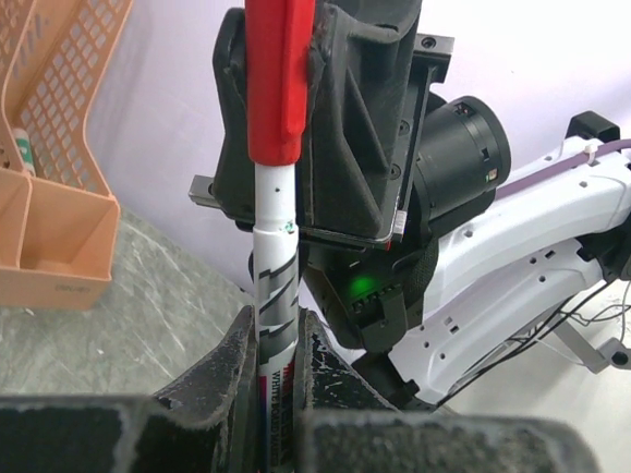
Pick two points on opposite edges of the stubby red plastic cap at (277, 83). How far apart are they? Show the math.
Physical size ~ 1.1 cm
Opposite edges: (247, 83), (307, 83)
Apparent size = 307 - 247 = 60 px
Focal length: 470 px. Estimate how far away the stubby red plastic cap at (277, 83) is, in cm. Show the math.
Depth = focal length * physical size / apparent size = 470 * 1.1 / 60 = 8.6 cm
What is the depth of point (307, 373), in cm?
9.1
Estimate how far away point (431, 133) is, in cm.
24.9
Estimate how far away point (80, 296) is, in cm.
42.4
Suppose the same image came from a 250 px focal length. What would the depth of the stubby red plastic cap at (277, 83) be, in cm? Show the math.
Depth = focal length * physical size / apparent size = 250 * 1.1 / 60 = 4.6 cm
